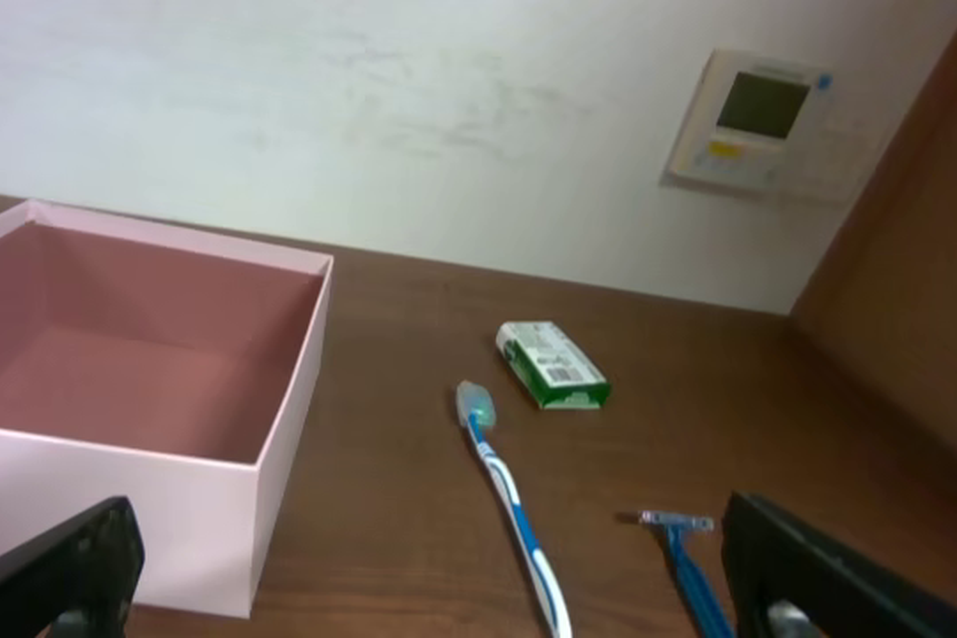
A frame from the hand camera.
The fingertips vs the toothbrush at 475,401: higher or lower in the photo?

In the photo, the fingertips appear lower than the toothbrush at 475,401.

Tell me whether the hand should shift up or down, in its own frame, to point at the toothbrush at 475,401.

It's down in the gripper's frame.

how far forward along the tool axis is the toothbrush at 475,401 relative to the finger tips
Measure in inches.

About 10.5 inches.

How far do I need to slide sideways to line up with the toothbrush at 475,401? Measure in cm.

Close to 3.9 centimetres to the right.

